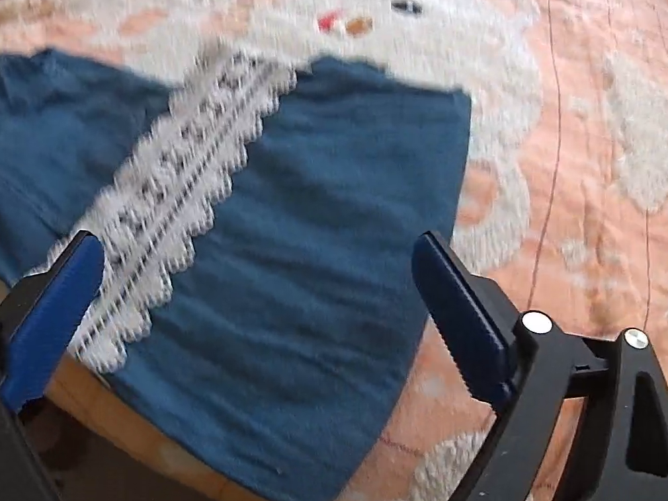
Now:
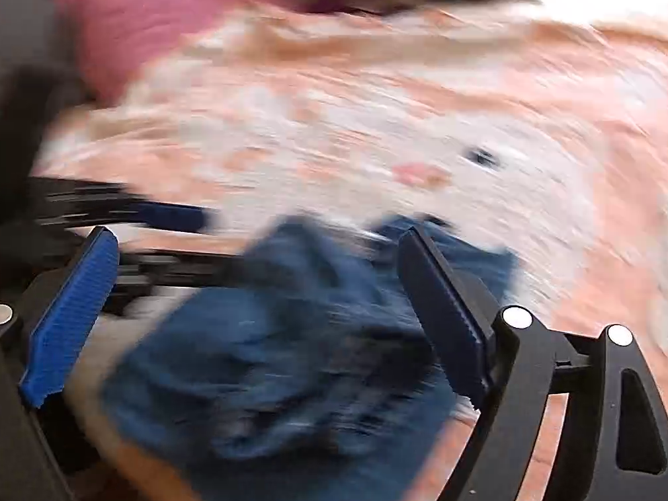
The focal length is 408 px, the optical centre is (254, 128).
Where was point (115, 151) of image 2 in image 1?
[3, 37]
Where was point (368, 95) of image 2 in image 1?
out of view
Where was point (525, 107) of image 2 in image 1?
out of view
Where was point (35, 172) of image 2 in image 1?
moved
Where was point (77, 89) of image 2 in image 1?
out of view
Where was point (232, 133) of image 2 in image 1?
[128, 0]
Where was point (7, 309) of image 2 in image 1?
on the gripper
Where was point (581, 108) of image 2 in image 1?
out of view
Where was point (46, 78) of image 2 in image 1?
moved
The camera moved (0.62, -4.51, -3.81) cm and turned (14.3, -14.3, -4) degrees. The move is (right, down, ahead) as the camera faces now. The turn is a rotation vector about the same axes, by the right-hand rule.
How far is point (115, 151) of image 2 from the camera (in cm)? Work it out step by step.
Same point in image 1: (3, 37)
Lens distortion: too large to triangulate
Estimated depth ≈ 55.7 cm
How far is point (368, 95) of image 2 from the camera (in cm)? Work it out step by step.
Same point in image 1: out of view, so can't triangulate
Estimated depth ≈ 55.0 cm
